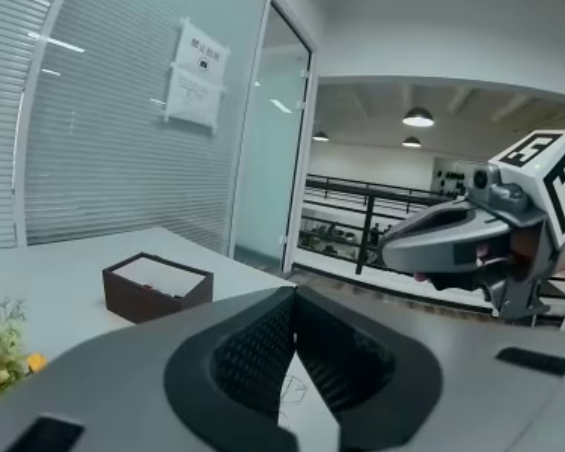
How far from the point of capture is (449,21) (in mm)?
1460

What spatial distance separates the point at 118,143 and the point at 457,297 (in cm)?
314.2

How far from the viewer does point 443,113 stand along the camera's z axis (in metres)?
3.237

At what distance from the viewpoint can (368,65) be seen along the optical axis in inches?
78.17

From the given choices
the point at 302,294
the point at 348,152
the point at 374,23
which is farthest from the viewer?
the point at 348,152

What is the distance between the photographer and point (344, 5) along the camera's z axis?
6.191 feet

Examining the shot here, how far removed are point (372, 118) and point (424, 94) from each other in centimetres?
107.2

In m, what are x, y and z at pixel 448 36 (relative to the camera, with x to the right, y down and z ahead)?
(1.795, -1.928, 1.529)

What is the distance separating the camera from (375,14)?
5.847ft

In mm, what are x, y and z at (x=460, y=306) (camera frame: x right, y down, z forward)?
(1895, 965, 2095)

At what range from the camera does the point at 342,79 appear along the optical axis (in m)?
2.198

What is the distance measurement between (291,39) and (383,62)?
1.058 metres

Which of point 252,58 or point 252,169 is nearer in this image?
point 252,58

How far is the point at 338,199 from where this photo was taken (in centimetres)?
313.6

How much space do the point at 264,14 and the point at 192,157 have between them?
1.160 meters

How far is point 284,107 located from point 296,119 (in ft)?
0.945

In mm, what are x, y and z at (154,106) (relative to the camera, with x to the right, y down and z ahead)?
(-561, -490, 812)

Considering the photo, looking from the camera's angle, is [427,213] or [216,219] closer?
[427,213]

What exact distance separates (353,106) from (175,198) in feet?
13.330

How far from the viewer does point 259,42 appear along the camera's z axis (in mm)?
1214

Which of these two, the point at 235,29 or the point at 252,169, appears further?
the point at 252,169

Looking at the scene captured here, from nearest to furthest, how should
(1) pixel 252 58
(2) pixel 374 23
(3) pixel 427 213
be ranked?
(3) pixel 427 213
(1) pixel 252 58
(2) pixel 374 23

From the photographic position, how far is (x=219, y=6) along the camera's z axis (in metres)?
0.854
